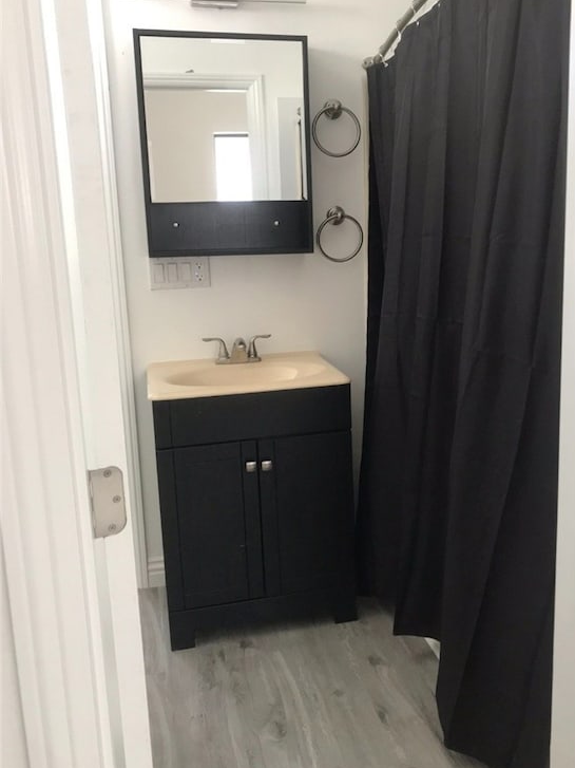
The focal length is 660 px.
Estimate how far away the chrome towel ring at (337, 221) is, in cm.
246.5
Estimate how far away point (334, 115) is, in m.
2.395
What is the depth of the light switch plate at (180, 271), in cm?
237.5
